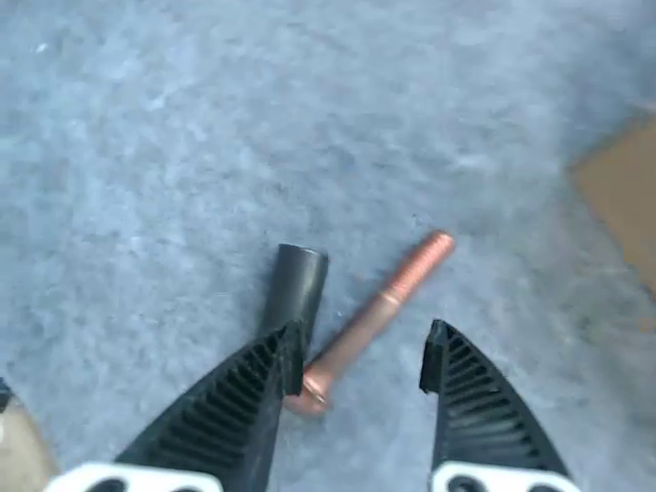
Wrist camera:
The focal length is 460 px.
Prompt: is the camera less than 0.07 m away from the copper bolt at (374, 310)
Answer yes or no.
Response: no

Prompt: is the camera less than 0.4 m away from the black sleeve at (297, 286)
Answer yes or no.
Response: yes

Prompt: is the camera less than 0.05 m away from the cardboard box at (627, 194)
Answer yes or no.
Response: no

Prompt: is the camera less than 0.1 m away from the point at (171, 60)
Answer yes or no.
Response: no

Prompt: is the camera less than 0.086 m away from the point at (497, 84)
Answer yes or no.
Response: no

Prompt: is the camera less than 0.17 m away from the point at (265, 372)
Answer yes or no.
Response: yes

